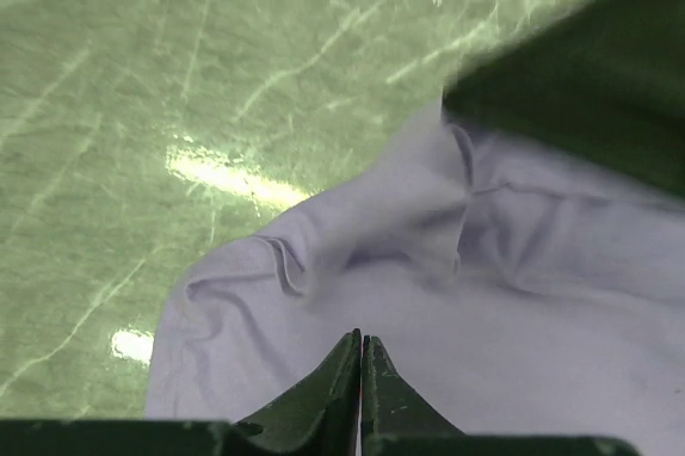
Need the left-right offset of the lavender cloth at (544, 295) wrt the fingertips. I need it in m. right 0.123 metres
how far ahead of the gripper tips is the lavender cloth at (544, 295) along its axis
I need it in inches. 5.1 inches
